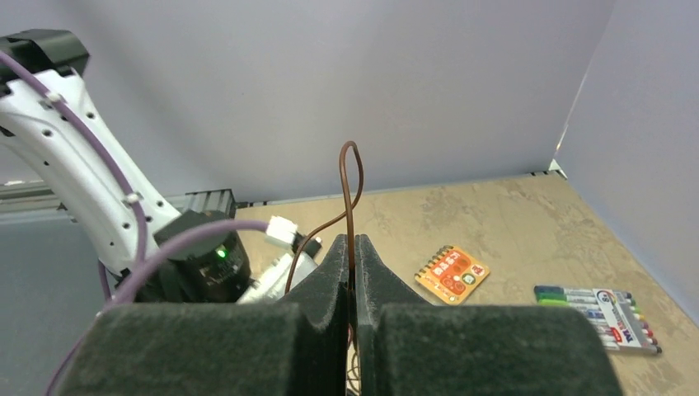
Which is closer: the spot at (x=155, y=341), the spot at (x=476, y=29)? the spot at (x=155, y=341)
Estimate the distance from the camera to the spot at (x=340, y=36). 60.2 cm
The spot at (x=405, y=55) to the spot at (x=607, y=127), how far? 39.7 cm
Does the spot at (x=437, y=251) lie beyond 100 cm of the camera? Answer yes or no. no
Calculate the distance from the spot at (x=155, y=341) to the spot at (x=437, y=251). 62.9 cm
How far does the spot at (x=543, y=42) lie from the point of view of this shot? 64.6 cm
